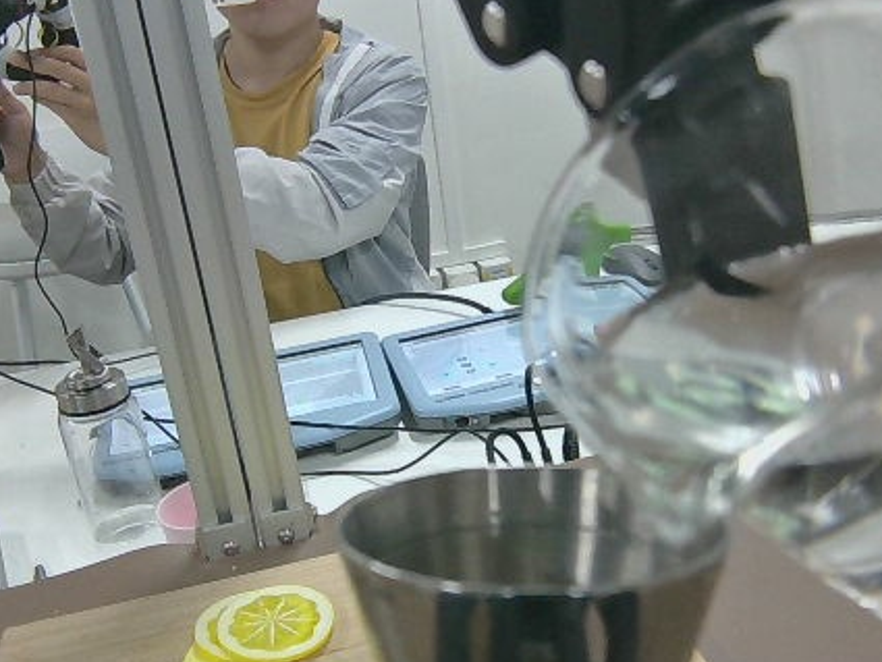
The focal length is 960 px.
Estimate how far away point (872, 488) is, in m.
0.11
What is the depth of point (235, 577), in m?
0.53
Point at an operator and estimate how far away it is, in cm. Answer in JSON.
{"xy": [285, 115], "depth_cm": 135.0}
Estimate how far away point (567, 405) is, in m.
0.12
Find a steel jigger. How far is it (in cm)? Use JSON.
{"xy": [521, 654], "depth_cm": 10.1}
